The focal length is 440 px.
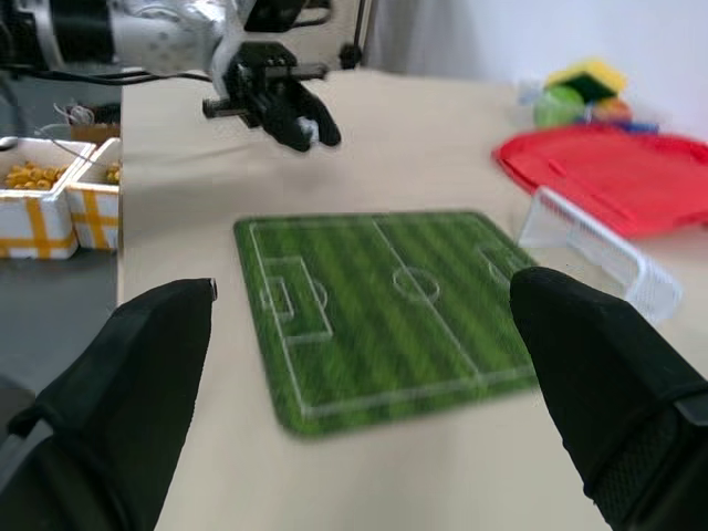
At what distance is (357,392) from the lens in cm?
22.9

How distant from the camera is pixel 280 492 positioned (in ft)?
0.60

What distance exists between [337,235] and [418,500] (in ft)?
0.69

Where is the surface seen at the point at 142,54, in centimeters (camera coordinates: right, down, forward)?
(-15.7, -16.0, 33.2)

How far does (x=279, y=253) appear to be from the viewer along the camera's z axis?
319 mm

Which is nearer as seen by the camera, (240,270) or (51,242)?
(240,270)

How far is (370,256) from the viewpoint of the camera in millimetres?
335

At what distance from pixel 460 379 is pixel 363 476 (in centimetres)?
8.2

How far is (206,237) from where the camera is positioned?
1.069ft

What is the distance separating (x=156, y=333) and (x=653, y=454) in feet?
0.25

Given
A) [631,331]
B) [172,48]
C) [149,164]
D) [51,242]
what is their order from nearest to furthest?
[631,331] → [172,48] → [149,164] → [51,242]

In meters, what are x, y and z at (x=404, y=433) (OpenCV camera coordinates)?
(0.028, 0.083, 0.213)

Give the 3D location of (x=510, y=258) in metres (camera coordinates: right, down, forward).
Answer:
(0.135, -0.005, 0.362)

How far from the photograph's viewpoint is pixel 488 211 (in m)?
0.43

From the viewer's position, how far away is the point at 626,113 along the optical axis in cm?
63.7

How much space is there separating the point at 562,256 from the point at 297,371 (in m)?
0.27

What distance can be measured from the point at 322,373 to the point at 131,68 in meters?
0.29

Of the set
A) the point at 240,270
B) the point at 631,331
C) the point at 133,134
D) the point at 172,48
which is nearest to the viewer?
the point at 631,331

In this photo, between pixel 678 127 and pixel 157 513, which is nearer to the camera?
pixel 157 513

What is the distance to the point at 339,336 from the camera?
260mm

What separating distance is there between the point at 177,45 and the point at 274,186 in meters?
0.14

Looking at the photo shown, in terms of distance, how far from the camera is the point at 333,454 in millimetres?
199

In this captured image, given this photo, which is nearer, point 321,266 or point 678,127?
point 321,266
